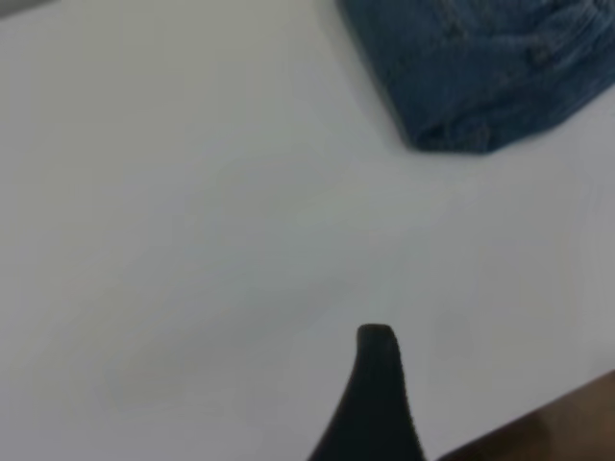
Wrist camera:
From this vantage point, how far off is point (253,127)? Approximately 55.0 cm
does the pants at (479,66) exceed 100 cm in distance from the camera
Return a boolean. False
What's the distance to point (21,358) from the camera position? Approximately 46.3 cm
